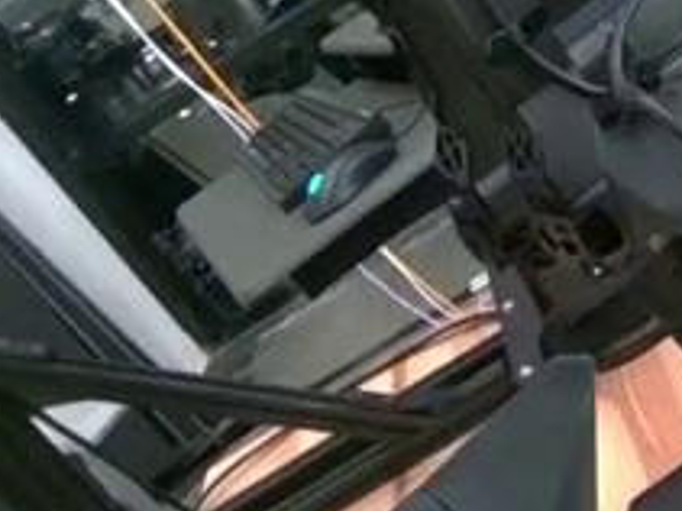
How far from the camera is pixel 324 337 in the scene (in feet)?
10.587

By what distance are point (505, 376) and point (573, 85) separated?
0.921 ft

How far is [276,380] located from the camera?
320.1 centimetres

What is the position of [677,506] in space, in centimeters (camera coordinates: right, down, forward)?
(13.1, 9.9, 39.7)

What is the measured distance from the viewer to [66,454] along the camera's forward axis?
760mm

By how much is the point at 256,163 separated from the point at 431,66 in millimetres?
943

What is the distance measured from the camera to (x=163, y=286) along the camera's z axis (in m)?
3.693

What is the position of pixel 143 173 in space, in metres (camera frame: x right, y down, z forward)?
(-0.618, -0.274, 3.672)

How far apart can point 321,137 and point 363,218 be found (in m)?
0.266

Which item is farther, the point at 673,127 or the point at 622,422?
the point at 622,422

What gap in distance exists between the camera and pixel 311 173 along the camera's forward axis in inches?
49.34

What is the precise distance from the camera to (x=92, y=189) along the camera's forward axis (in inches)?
144.41

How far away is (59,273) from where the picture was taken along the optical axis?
3.575 m

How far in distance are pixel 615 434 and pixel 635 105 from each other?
0.254m

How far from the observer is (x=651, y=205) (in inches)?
16.43

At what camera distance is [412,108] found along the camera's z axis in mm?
1249

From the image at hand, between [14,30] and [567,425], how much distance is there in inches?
143.69

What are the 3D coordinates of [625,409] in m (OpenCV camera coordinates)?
(0.172, 0.094, 0.621)

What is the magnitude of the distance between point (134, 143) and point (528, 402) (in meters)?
3.633
